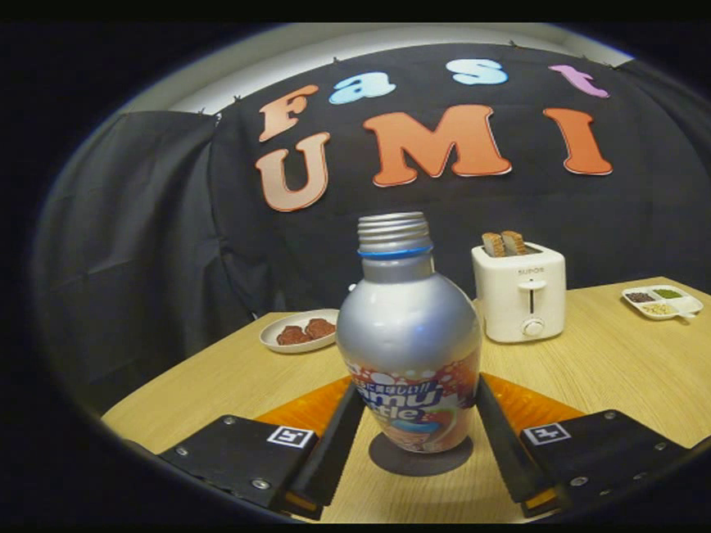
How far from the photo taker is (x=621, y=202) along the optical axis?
1.503 feet

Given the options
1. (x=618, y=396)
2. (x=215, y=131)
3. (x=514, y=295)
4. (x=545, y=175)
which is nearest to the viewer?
(x=618, y=396)

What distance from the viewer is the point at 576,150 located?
0.489 metres

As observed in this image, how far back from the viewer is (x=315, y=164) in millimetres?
878

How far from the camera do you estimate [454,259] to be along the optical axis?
745mm

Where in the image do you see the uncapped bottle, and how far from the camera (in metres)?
(408, 348), 0.092 metres

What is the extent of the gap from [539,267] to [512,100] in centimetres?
63.4

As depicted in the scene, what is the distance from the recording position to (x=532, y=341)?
1.087ft

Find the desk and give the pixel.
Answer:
(641, 371)

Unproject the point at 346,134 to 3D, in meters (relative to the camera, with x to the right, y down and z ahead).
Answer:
(-0.054, -0.506, 0.802)

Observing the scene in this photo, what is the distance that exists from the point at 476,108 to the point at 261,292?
112.2 centimetres

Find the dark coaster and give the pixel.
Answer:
[419,464]

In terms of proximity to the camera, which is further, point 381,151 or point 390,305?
point 381,151

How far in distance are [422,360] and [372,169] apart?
801mm

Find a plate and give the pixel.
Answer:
(291, 349)

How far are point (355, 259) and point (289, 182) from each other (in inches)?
16.56

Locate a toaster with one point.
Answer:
[520, 294]

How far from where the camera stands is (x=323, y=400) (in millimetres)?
112

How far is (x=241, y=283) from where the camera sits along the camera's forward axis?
1.123 m

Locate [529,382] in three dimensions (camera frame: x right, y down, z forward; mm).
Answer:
(202, 160, 241)

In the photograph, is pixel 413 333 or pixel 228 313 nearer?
pixel 413 333

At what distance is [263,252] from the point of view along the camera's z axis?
110.3cm
